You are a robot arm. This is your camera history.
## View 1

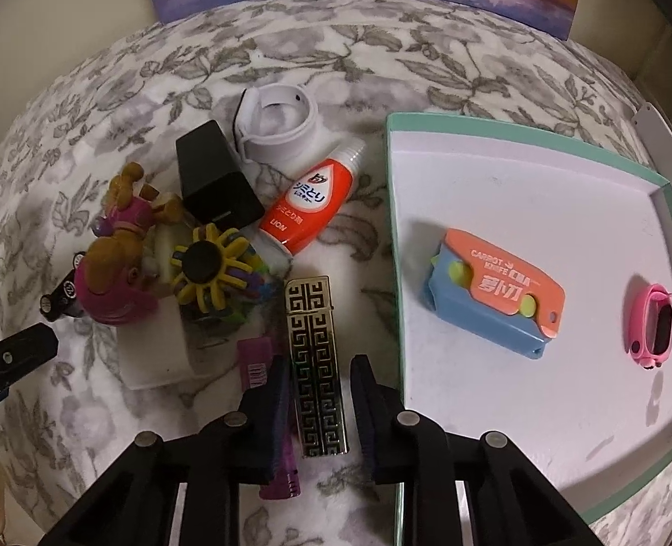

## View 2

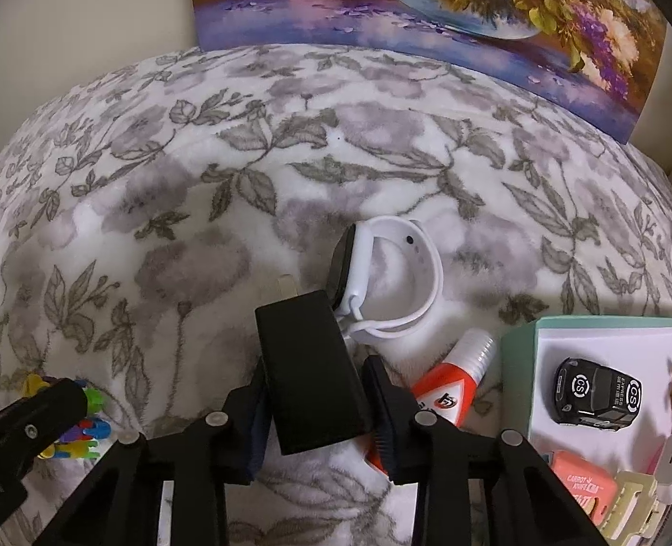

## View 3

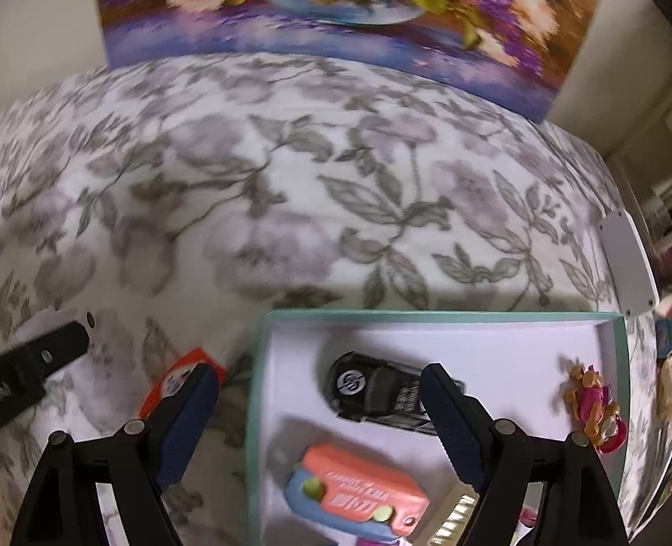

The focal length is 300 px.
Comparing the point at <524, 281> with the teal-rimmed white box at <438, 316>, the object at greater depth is the point at <524, 281>.
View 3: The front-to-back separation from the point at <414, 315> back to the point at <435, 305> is 1.4 inches.
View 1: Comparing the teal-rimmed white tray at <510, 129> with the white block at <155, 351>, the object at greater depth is the teal-rimmed white tray.
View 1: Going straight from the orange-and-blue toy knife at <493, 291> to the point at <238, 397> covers 5.1 inches.
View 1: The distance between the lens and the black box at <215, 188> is 4.7 inches.
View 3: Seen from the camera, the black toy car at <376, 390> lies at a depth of 5.0 inches.
